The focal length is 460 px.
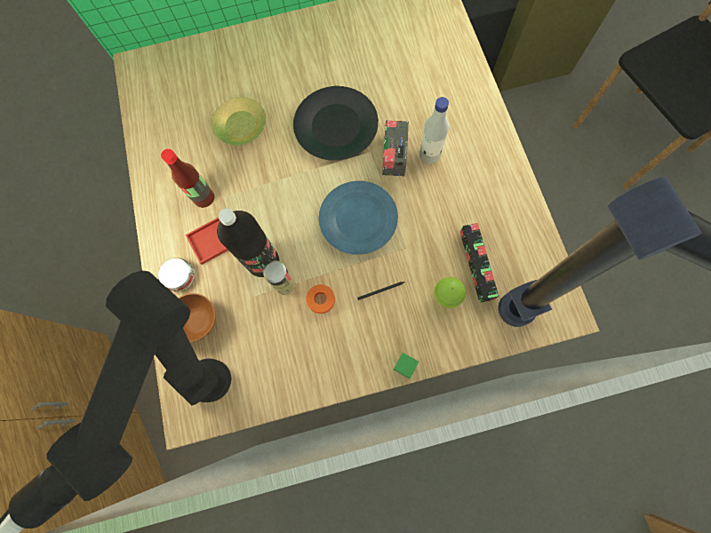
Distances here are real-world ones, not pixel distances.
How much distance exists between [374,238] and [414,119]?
0.380m

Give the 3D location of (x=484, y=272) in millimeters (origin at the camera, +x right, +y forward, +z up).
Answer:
(317, 1119, -14)

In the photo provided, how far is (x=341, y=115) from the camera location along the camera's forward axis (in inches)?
51.27

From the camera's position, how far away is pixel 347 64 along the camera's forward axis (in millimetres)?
1356

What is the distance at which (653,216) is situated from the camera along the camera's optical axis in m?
0.503

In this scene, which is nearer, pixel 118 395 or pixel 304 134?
pixel 118 395

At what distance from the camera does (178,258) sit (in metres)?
1.171

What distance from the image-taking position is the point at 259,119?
4.275ft

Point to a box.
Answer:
[395,147]

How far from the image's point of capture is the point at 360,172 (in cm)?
125.4

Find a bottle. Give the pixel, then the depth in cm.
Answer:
[435,132], 111.5 cm

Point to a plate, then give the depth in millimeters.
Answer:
(238, 121), 1311 millimeters

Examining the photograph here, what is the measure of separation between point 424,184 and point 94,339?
5.048ft

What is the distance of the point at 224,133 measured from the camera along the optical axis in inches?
50.98

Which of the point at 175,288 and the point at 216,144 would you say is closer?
the point at 175,288

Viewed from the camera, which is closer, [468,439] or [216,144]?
[216,144]

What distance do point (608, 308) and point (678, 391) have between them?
1.375 ft

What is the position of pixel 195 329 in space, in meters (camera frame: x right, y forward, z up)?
(-0.401, 1.148, -0.158)

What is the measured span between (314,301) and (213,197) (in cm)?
40.9

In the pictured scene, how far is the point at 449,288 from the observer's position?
42.72 inches
